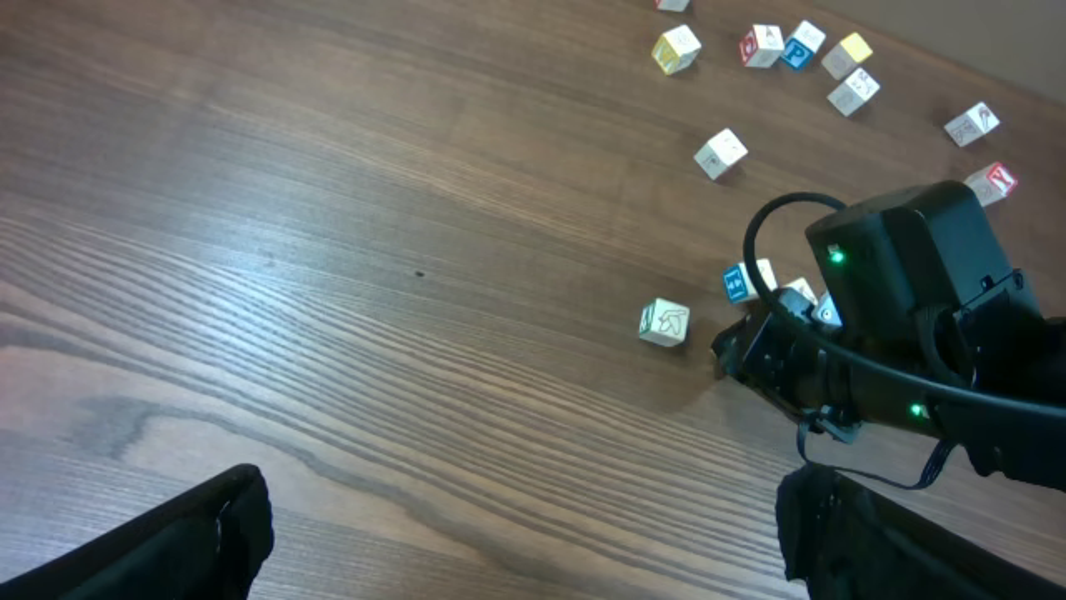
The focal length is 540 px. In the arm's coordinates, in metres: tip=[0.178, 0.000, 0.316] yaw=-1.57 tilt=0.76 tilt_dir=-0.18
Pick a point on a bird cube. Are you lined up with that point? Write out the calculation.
Bird cube: pixel (663, 317)
Where the gripper would land if it went straight down: (455, 468)
Gap right in the picture ≈ 0.161 m
Gap up in the picture ≈ 0.120 m
Picture right, in the arm's axes = (cos(yaw), sin(yaw)) = (cos(-1.57), sin(-1.57)) = (0.001, -1.000)
Picture up, in the arm's axes = (-sin(yaw), cos(yaw)) = (1.000, 0.001)
Move = gap right × picture right + gap up × picture up = 0.161 × (0.001, -1.000) + 0.120 × (1.000, 0.001) = (0.120, -0.161) m
Target = tip + move = (0.178, 0.000) + (0.120, -0.161) = (0.298, -0.161) m
Length of the move = √(0.120² + (-0.161)²) = 0.201 m
Lined up (within 0.02 m)? 0.201 ≥ 0.02, so no
